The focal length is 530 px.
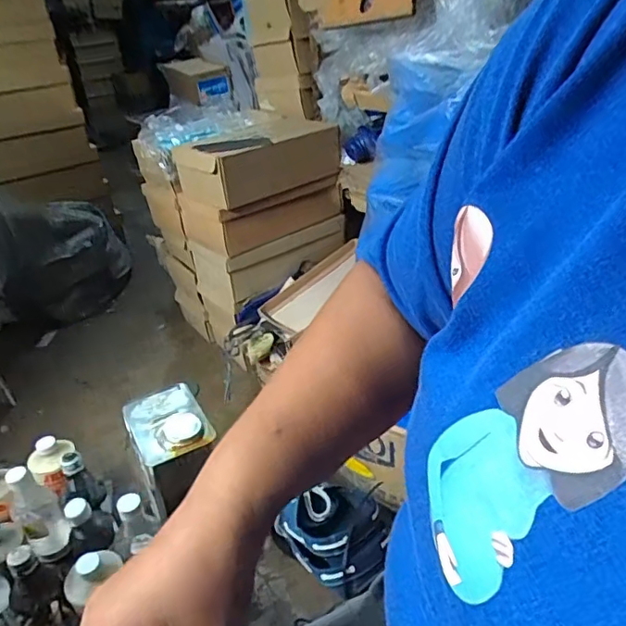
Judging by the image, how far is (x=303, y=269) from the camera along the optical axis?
1198 millimetres

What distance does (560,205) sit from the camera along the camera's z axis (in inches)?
7.33

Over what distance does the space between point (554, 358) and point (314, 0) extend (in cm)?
95.1

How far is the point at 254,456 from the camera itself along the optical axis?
286 millimetres

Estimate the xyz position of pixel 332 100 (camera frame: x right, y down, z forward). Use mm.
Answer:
(44, -470, 1166)

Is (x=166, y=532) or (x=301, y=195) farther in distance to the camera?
(x=301, y=195)

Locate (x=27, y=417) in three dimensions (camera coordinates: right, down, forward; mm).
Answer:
(-629, 229, 1160)

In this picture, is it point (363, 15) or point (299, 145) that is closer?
point (363, 15)

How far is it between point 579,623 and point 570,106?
15.9 cm

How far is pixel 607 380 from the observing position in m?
0.15

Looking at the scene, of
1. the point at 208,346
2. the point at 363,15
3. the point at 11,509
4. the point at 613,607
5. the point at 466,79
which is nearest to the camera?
the point at 613,607

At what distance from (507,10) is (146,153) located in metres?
0.72

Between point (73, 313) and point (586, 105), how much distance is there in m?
1.55

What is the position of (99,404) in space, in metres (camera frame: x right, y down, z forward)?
(-0.485, 0.207, 1.197)

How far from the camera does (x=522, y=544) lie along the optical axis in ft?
0.50

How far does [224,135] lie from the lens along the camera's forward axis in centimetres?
114.1

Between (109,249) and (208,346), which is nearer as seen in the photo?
(208,346)

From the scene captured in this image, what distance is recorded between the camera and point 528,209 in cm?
19.6

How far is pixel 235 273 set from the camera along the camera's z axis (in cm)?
109.3

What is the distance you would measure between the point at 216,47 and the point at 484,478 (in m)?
2.39

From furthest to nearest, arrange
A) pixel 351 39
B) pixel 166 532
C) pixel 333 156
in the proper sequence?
1. pixel 333 156
2. pixel 351 39
3. pixel 166 532

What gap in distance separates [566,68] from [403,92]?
595 millimetres

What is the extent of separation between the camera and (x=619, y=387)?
0.15 metres
